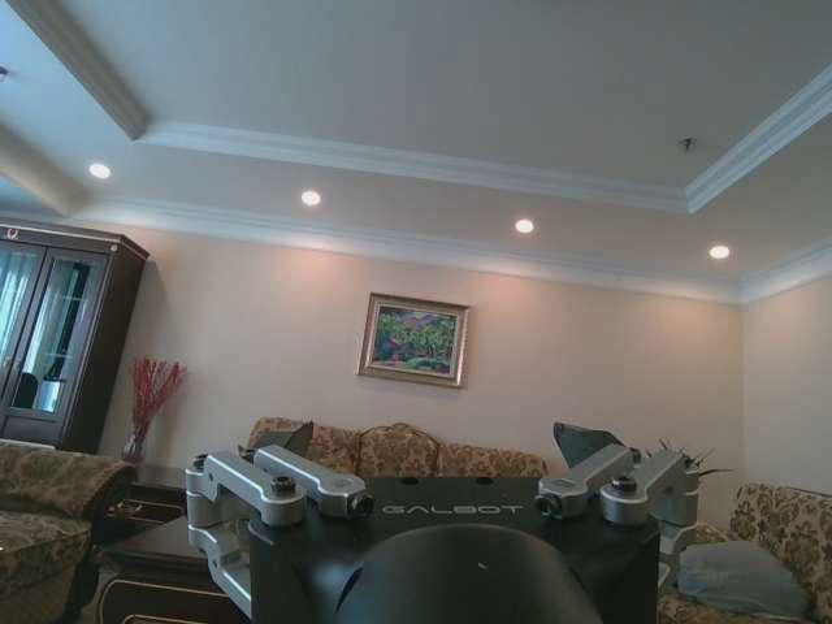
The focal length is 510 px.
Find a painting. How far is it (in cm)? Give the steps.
Pixel: (416, 338)
Opposite edges: (364, 333), (464, 347)
Apparent size = √((464 − 364)² + (347 − 333)²) = 101 px
True size ≈ 78.4 cm
Depth = focal length × true size / apparent size = 510 × 78.4 / 101 = 395.9 cm
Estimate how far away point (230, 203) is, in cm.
396.5
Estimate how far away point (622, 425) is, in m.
3.835
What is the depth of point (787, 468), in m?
3.430
